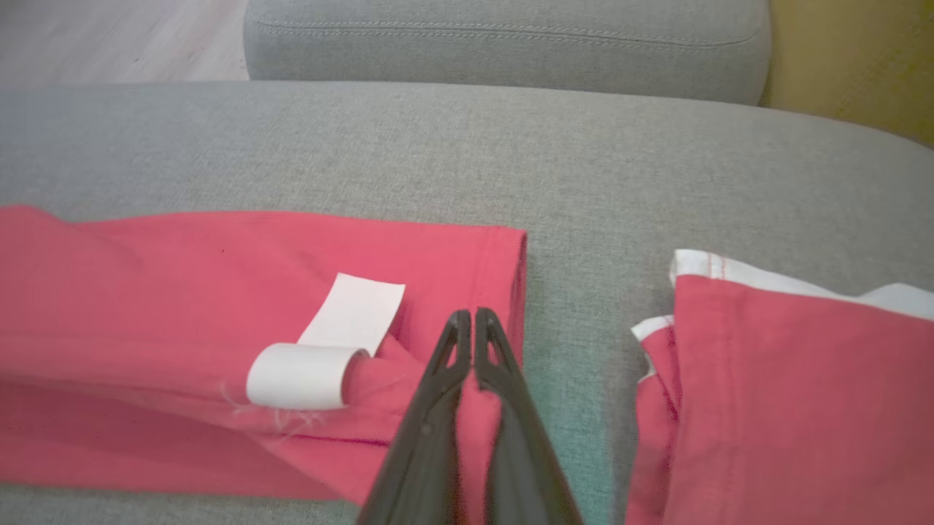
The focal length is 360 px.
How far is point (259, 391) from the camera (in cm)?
8.9
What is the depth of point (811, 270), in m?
0.169
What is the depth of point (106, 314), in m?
0.132
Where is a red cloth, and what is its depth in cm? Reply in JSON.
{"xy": [150, 300], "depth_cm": 13.7}
